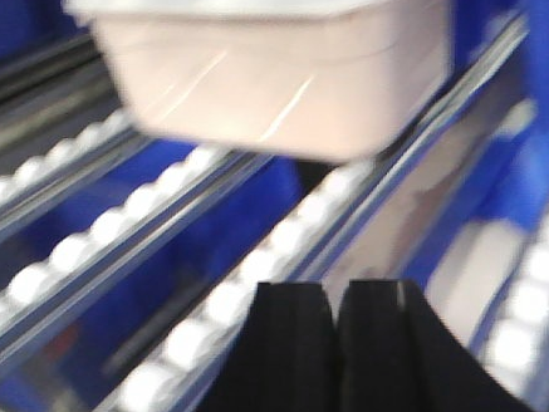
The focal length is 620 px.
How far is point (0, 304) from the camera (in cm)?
41.9
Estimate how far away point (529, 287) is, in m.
0.37
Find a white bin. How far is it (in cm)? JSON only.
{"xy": [277, 39], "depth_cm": 45.7}
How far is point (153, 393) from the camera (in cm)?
33.8
